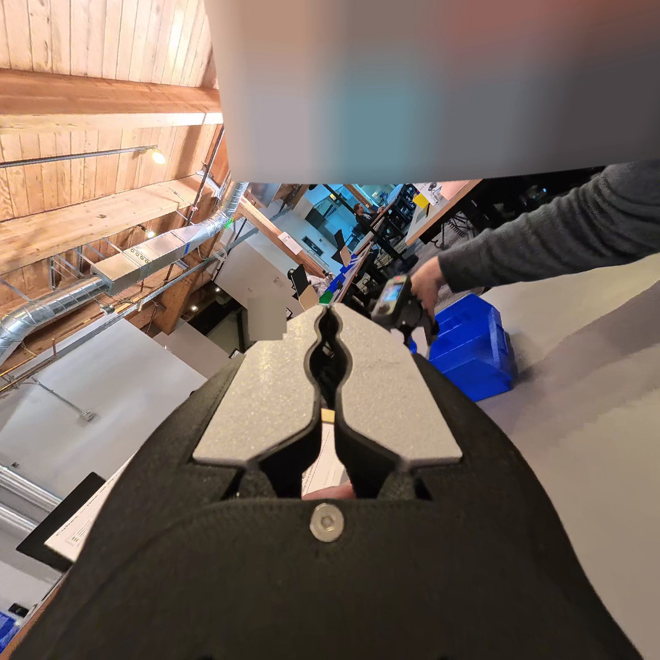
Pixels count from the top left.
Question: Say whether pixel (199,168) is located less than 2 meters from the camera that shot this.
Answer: Nope.

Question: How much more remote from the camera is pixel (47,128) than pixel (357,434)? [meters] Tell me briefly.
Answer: 1.82 meters.

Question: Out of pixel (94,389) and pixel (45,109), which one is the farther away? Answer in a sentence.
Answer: Pixel (94,389), it's more distant.

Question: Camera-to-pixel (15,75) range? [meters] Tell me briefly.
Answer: Estimated at 1.84 meters.

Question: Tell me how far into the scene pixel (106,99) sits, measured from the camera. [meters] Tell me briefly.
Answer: Looks like 2.23 meters.

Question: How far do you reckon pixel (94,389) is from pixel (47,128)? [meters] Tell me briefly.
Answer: ~3.16 meters

